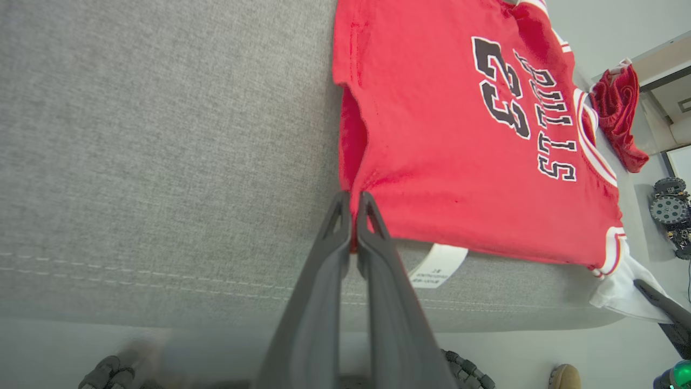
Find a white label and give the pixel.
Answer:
(439, 265)

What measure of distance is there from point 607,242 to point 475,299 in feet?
0.657

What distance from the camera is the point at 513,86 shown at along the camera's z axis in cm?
27.5

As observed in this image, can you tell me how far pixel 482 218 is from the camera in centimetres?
19.2

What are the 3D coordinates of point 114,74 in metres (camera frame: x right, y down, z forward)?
(-0.106, -0.050, 0.115)

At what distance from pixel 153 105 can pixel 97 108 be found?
0.022m

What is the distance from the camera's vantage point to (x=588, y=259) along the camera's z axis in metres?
0.254

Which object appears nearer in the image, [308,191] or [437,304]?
[308,191]

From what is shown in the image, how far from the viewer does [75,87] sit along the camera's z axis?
10.7 cm

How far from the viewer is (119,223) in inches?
4.37

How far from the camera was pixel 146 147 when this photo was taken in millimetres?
118

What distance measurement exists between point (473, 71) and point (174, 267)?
0.899 feet

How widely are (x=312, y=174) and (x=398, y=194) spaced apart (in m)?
0.053

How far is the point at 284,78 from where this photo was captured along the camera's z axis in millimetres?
152

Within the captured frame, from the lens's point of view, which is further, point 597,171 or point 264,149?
point 597,171

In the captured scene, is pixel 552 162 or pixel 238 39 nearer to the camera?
pixel 238 39

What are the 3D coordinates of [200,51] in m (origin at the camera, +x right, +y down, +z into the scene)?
(-0.075, -0.068, 0.133)

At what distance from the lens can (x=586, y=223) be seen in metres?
0.275
